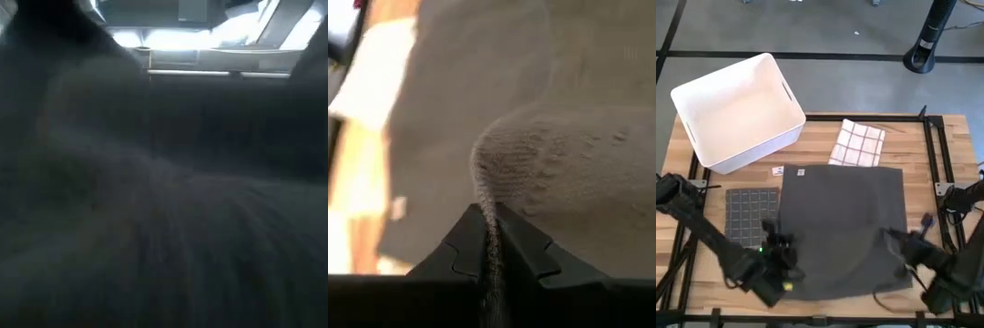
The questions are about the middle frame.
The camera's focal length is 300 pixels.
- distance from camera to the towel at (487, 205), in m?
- 0.099 metres
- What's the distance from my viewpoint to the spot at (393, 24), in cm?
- 48.8 centimetres
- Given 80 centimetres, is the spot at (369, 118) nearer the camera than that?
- yes
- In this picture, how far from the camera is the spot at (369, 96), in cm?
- 44.7 centimetres
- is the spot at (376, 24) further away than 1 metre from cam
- no
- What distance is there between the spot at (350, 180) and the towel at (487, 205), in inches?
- 16.8 inches
